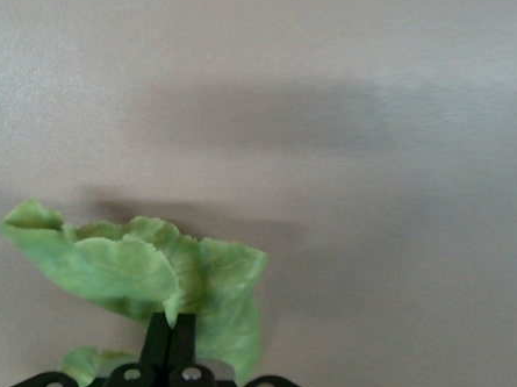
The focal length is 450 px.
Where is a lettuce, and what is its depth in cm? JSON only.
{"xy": [139, 267], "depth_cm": 15.7}
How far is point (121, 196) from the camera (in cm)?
21.8
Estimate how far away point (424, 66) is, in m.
0.217
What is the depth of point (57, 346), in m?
0.230
